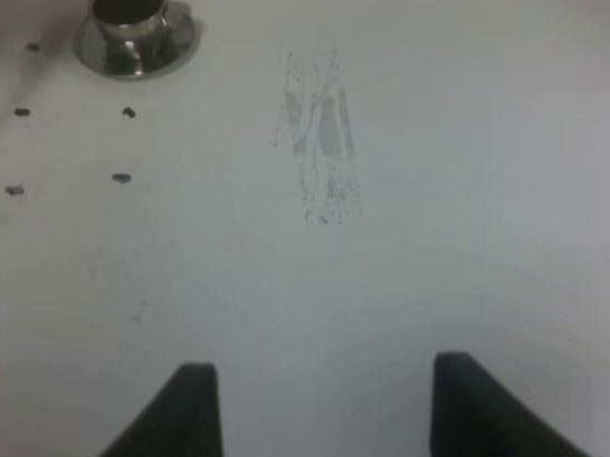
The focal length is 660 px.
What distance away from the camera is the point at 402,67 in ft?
1.662

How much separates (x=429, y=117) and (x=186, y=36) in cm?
19.8

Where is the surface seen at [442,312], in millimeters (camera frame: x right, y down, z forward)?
(79, 49, 388)

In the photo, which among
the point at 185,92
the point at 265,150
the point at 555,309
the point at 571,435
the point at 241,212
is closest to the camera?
the point at 571,435

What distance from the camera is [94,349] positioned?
14.91 inches

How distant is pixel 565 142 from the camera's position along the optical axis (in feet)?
1.509

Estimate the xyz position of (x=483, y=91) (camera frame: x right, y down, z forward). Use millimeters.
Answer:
(130, -100, 490)

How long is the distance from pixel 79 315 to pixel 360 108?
240mm

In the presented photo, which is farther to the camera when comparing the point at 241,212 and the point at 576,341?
the point at 241,212

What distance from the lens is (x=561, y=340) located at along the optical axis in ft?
1.237

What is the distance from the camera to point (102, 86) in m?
0.502

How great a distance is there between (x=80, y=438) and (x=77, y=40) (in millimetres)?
465

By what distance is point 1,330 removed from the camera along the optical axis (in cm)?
38.7

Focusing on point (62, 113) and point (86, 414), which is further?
point (62, 113)

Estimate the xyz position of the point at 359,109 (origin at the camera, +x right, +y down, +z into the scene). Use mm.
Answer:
(40, -86, 483)

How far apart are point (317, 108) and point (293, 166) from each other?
0.187 feet

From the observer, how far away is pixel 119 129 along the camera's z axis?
47.6cm

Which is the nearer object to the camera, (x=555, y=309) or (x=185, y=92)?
(x=555, y=309)

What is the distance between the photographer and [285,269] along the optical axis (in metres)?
0.406

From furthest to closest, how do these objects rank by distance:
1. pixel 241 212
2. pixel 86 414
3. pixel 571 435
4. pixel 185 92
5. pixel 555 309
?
pixel 185 92, pixel 241 212, pixel 555 309, pixel 86 414, pixel 571 435

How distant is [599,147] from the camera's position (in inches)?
17.98

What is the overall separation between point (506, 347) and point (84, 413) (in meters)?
0.232
